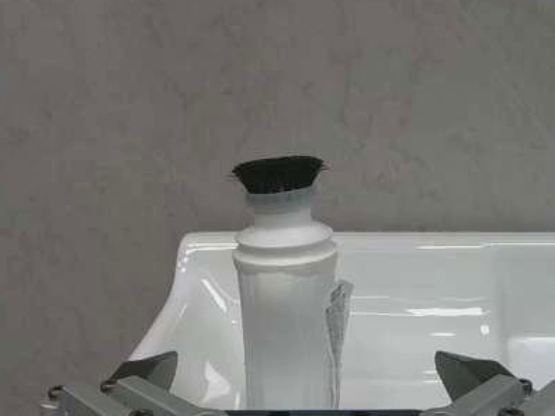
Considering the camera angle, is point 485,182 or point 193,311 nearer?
point 193,311

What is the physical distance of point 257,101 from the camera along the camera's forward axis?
39.1 cm

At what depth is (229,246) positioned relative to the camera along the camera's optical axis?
38.4cm

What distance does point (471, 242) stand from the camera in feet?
1.230

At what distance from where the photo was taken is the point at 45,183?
0.422 meters

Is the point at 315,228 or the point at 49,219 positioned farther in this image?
the point at 49,219

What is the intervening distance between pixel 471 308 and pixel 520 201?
0.291 ft

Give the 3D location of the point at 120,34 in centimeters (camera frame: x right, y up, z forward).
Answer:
(-11.0, 12.1, 39.0)

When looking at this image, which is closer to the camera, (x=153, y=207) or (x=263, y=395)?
(x=263, y=395)

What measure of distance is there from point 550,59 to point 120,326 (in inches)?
14.64

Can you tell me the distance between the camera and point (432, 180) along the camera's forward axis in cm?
39.0

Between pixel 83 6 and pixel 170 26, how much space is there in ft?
0.207

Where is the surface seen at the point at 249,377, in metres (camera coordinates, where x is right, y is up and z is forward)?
(-0.011, -0.066, 0.211)

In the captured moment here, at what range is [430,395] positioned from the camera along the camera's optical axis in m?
0.313

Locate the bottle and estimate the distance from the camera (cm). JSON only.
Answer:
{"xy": [287, 314], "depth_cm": 19.4}

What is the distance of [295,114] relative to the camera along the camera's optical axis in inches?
15.34

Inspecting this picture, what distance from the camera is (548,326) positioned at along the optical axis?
36.7cm
